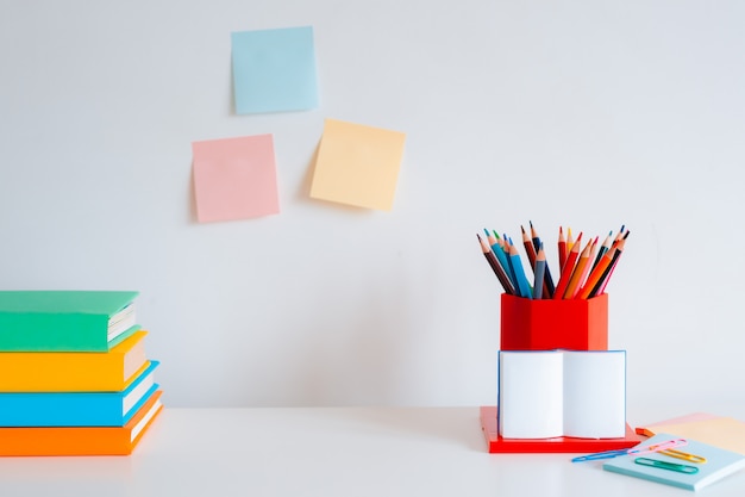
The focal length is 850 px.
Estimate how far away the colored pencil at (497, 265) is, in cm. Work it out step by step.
Edge pixels: (477, 233), (512, 295)
Physical size across the view ≈ 8.2 cm
Size in the image = √((512 − 477)² + (295 − 233)²) = 71 px
Distance = focal length × physical size / size in the image = 850 × 8.2 / 71 = 98.2 cm
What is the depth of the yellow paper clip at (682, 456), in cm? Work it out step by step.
Edge pixels: (661, 450), (705, 462)
Physical size across the view ≈ 4.6 cm
Size in the image = √((705 − 661)² + (462 − 450)²) = 46 px
Distance = focal length × physical size / size in the image = 850 × 4.6 / 46 = 85.0 cm
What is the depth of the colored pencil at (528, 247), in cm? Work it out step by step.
Edge pixels: (520, 226), (534, 269)
Physical size across the view ≈ 5.3 cm
Size in the image = √((534 − 520)² + (269 − 226)²) = 45 px
Distance = focal length × physical size / size in the image = 850 × 5.3 / 45 = 100.1 cm
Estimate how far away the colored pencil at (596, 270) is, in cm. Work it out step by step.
Edge pixels: (614, 248), (580, 299)
Physical size across the view ≈ 7.0 cm
Size in the image = √((614 − 580)² + (299 − 248)²) = 61 px
Distance = focal length × physical size / size in the image = 850 × 7.0 / 61 = 97.5 cm
